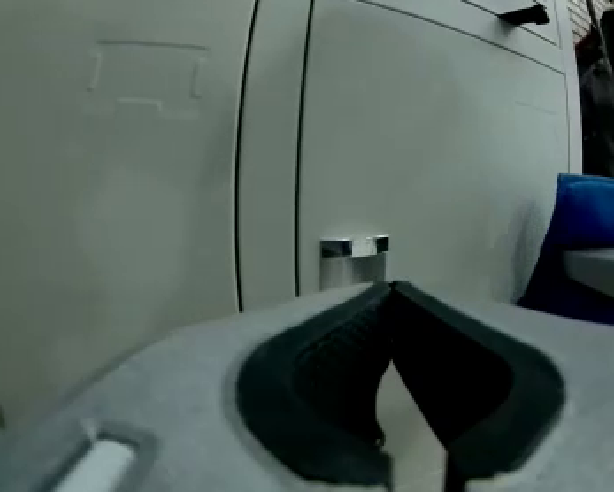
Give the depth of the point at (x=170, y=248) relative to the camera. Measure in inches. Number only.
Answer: 5.8
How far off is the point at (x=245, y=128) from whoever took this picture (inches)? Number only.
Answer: 5.3
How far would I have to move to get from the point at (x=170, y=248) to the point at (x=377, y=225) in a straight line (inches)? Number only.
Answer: 4.5
